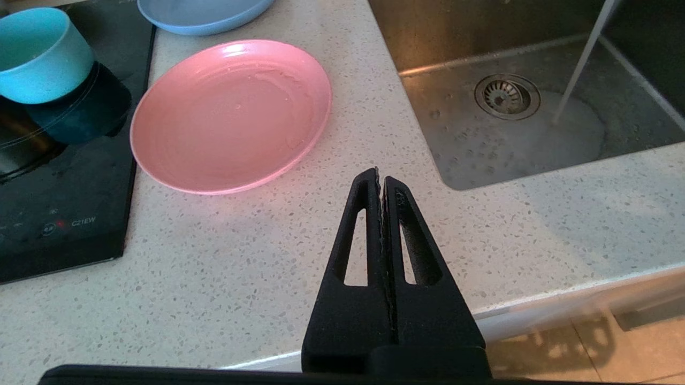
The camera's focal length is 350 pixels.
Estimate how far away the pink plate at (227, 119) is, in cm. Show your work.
Real size ~ 19.8 cm
Endpoints: (135, 156), (328, 79)
Apparent size = sqrt((328 - 135)**2 + (156 - 79)**2) = 208 px
Distance from the camera = focal length * real size / apparent size = 350 * 19.8 / 208 = 33.3 cm
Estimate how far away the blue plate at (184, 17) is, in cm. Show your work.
Real size ~ 13.2 cm
Endpoints: (145, 17), (255, 17)
Apparent size = 255 - 145 = 110 px
Distance from the camera = focal length * real size / apparent size = 350 * 13.2 / 110 = 42.0 cm
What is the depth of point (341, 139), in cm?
34.3
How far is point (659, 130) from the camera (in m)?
0.559
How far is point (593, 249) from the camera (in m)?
0.269
